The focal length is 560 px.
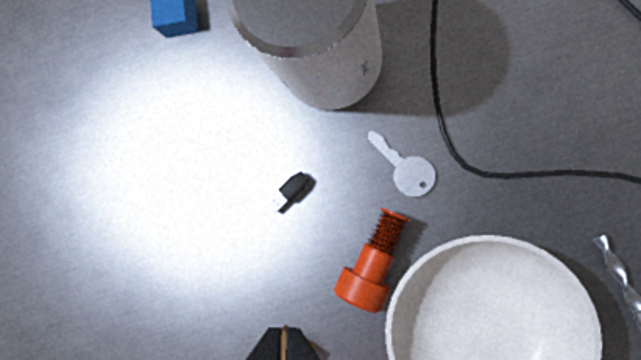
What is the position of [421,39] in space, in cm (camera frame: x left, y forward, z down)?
(-6.3, 36.3, -8.9)

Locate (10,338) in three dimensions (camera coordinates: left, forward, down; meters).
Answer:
(0.225, 0.391, 0.115)

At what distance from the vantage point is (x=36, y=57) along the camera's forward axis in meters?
0.406

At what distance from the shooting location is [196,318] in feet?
1.216

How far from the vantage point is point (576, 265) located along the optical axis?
0.338m

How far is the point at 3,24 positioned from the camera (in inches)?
16.23

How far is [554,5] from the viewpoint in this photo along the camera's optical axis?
13.87 inches

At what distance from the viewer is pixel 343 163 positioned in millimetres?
364

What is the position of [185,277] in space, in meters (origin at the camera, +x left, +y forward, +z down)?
(0.092, 0.374, 0.066)

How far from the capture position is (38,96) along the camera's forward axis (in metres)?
0.403

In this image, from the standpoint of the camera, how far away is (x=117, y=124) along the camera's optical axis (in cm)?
39.1

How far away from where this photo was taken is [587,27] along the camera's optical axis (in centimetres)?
34.8
